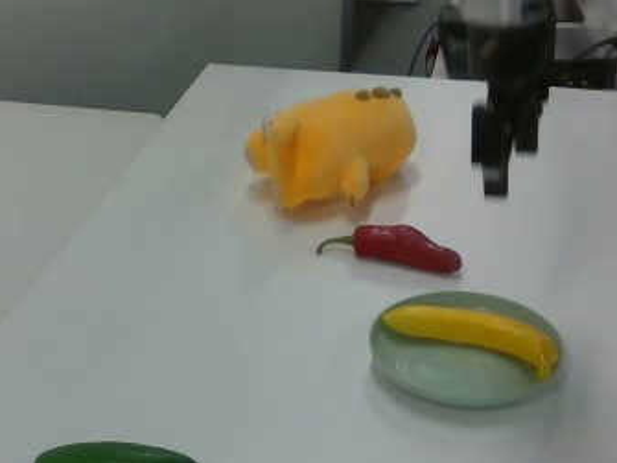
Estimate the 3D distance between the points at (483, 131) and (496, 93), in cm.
3.8
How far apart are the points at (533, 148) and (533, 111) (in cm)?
4.4
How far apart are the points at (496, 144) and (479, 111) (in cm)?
3.4
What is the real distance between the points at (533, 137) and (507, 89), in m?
0.12
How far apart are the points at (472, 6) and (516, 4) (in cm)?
3.9
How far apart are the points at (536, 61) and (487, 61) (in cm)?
4.3
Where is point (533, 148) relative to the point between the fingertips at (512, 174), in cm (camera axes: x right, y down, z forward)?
2.7, -2.9, 1.9
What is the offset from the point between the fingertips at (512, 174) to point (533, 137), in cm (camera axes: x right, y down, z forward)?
2.4, -3.9, 1.2
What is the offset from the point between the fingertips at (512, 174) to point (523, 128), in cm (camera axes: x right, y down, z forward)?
1.5, -4.8, 1.2
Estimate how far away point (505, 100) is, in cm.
102.3
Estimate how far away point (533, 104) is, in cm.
107.9
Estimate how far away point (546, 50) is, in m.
1.00
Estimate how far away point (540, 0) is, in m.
0.97
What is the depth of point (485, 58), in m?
1.01
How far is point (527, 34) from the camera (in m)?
0.99
